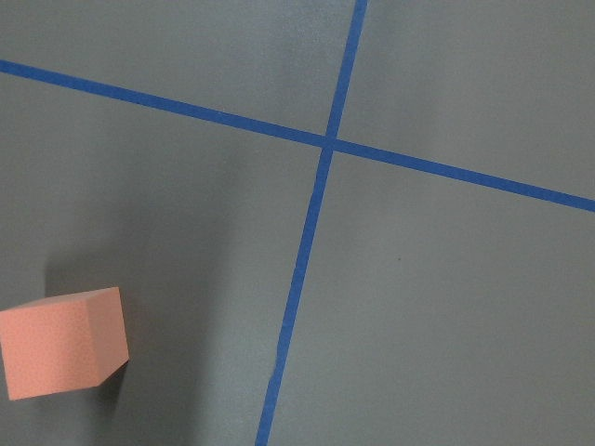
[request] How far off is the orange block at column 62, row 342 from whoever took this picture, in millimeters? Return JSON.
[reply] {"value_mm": 282}
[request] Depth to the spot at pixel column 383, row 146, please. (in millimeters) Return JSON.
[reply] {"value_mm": 368}
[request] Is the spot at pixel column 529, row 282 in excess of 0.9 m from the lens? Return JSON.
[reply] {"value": false}
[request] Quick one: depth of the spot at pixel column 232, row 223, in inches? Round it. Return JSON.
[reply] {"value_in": 14}
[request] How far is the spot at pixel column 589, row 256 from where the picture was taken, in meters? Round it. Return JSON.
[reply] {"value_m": 0.38}
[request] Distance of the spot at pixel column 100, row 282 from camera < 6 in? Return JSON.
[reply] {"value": false}
